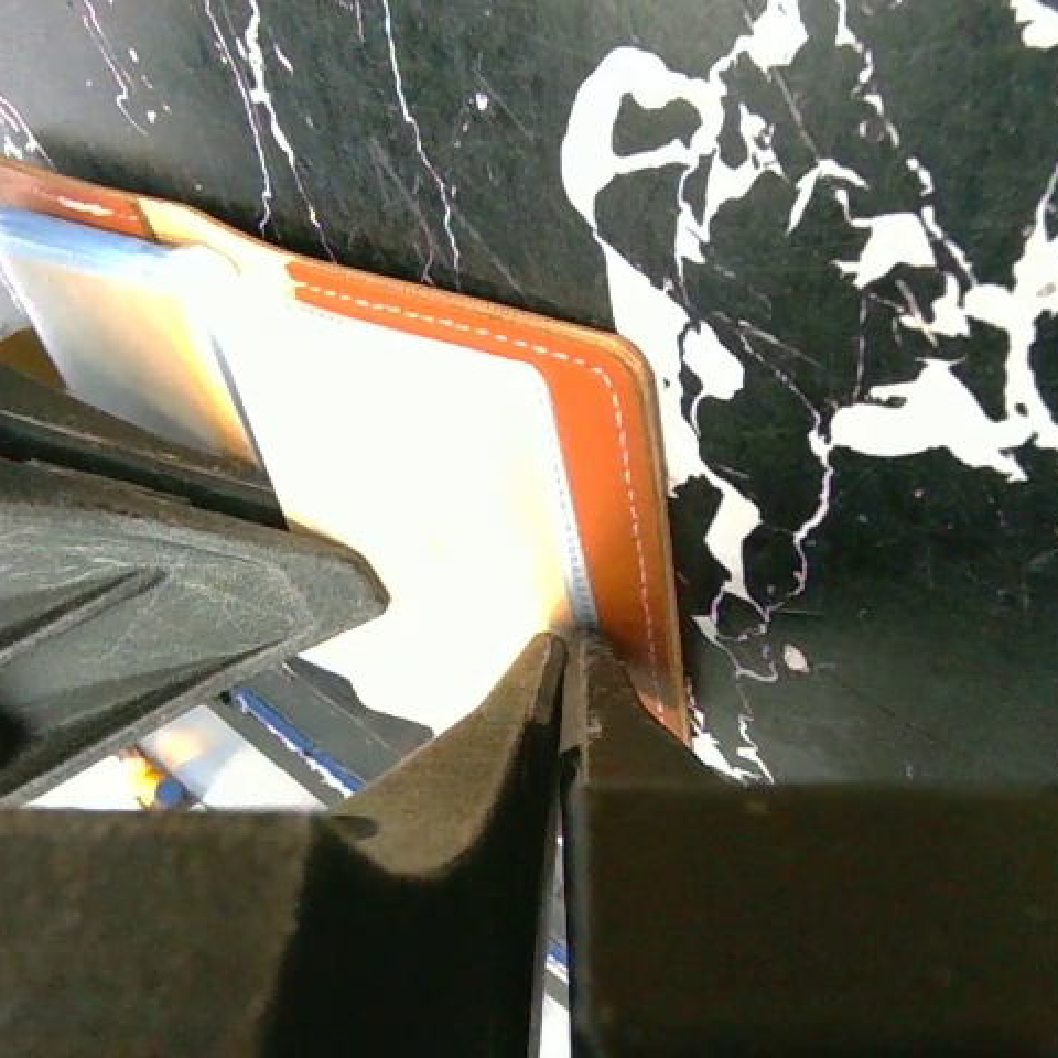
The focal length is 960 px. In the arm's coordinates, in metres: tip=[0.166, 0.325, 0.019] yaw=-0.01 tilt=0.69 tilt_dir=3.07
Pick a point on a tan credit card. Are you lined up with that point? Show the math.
Tan credit card: at (395, 428)
Spot straight below the gripper: (593, 622)
Gap right in the image ≈ -0.029 m
Gap up in the image ≈ 0.032 m
Image right, in the arm's axes = (cos(yaw), sin(yaw)) = (cos(-0.01), sin(-0.01)) = (1.000, -0.010)
Image up, in the arm's axes = (-sin(yaw), cos(yaw)) = (0.010, 1.000)
Move = gap right · image right + gap up · image up = -0.029 · (1.000, -0.010) + 0.032 · (0.010, 1.000) = (-0.029, 0.032) m
Target = tip + move = (0.166, 0.325) + (-0.029, 0.032) = (0.137, 0.357) m
Length of the move = √((-0.029)² + 0.032²) = 0.043 m
Lined up (within 0.02 m)? 0.043 ≥ 0.02, so no
